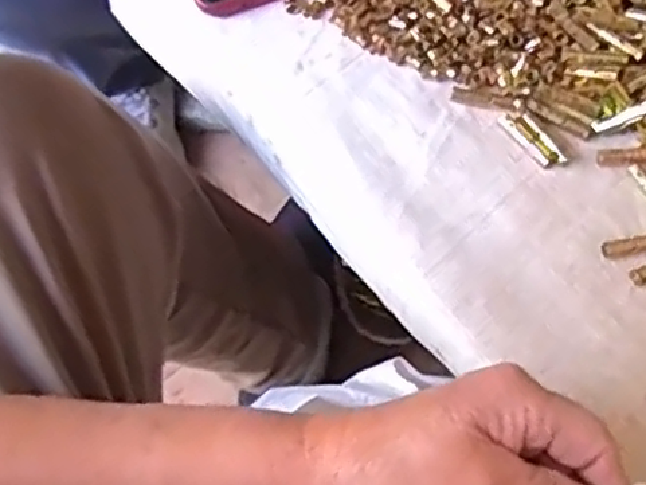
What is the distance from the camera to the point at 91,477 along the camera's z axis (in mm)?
349

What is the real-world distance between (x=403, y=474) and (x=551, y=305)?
170mm

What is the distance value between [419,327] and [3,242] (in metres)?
0.22

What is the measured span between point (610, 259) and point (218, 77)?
0.26m

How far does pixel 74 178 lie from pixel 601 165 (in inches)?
11.69

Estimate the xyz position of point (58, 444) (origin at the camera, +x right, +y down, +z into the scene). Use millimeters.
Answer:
(-100, 77, 356)

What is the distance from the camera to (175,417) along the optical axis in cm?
36.6

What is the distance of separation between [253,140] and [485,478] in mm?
281

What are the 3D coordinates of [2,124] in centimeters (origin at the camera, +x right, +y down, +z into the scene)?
(-16.4, -6.3, 46.5)

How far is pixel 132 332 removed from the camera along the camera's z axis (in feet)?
1.69

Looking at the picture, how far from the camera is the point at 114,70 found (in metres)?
0.82

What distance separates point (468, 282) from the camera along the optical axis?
0.47 meters

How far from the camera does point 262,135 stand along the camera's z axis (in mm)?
529

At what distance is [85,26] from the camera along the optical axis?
68.4 centimetres

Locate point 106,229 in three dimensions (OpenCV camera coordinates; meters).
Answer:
(-0.118, -0.009, 0.498)

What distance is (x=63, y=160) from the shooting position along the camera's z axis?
0.48 m

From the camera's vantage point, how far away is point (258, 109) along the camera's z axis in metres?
0.53

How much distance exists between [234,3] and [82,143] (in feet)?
0.43
